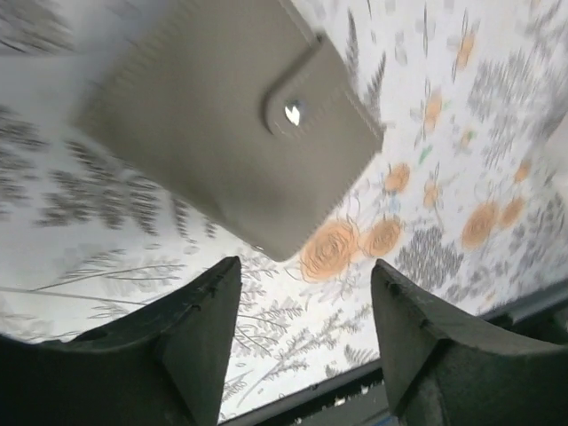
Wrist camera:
how far away is the card holder at (233, 115) from the camera in this shot
I need it in cm. Answer in JSON. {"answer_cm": 13.8}
How far does the camera sit from pixel (219, 236) (cm)? Answer in JSON. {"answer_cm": 17.6}
How far is pixel (48, 64) from the card holder at (233, 115) (cm)? Answer in JSON. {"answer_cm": 5.7}
What distance separates pixel (48, 64) from the camera (cm)? Answer in JSON. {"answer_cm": 11.9}
